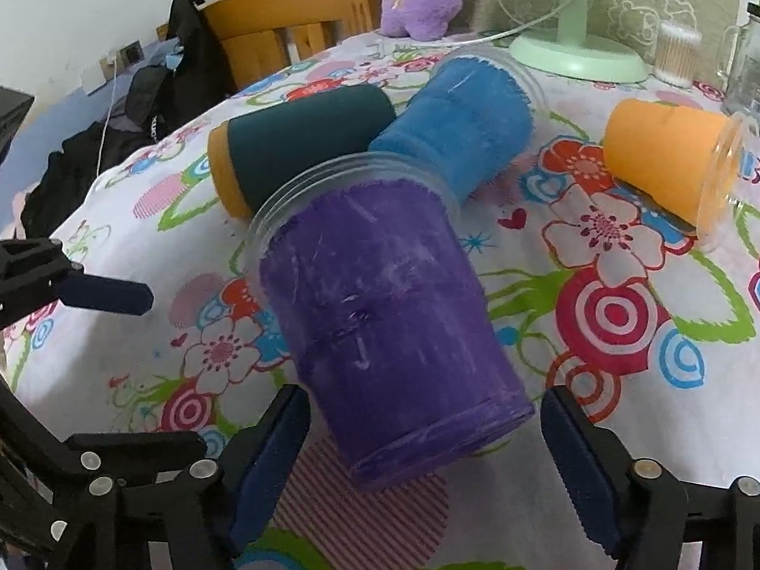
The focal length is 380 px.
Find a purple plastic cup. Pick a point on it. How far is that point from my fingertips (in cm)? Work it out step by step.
Where the fingertips would meet: at (428, 396), depth: about 12.9 cm
Purple plastic cup: at (363, 271), depth: about 9.2 cm
Forward = object depth - fingertip depth = 9.2 - 12.9 = -3.7 cm
Right of the fingertips: about -1.6 cm
Down from the fingertips: about -4.1 cm
Distance = sqrt(forward^2 + right^2 + down^2) = sqrt((-3.7)^2 + (-1.6)^2 + (-4.1)^2) = 5.7 cm
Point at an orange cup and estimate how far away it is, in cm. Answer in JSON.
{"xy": [681, 156], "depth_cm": 14.9}
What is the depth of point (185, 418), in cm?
13.4
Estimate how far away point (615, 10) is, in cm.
37.1
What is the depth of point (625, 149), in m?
0.182
